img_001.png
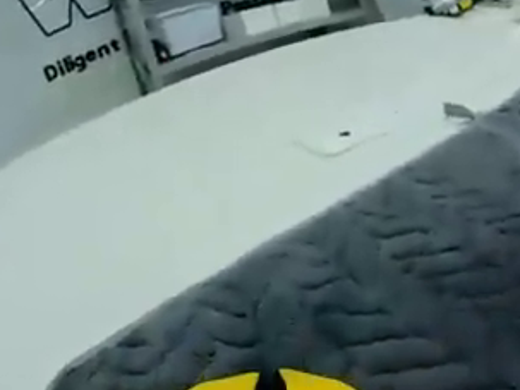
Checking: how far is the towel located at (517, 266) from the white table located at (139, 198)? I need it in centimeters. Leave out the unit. 27.1
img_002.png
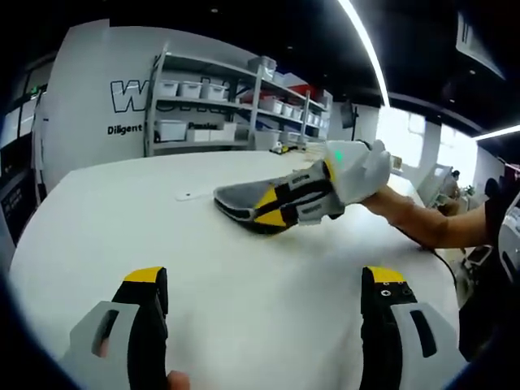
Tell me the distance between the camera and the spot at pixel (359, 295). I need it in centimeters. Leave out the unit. 15.9
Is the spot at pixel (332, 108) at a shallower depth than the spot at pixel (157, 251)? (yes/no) no
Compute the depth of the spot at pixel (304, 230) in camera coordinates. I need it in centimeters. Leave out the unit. 29.9
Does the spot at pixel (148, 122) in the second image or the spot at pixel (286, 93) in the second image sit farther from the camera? spot at pixel (286, 93) in the second image
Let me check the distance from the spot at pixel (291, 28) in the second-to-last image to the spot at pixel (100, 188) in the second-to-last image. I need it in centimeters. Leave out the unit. 204.4
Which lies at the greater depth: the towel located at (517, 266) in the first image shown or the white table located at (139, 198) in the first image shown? white table
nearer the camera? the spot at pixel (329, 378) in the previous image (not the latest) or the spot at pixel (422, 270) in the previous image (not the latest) spot at pixel (329, 378) in the previous image (not the latest)
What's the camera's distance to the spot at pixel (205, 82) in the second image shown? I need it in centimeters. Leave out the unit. 229.0
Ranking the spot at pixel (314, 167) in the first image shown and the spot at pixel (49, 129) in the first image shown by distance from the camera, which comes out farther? spot at pixel (49, 129) in the first image shown
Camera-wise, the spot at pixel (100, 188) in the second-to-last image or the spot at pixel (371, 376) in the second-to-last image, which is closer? spot at pixel (371, 376) in the second-to-last image
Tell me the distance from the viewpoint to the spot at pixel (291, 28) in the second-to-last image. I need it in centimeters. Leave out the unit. 208.1
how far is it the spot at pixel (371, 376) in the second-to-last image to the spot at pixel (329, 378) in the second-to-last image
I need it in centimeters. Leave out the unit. 1.4
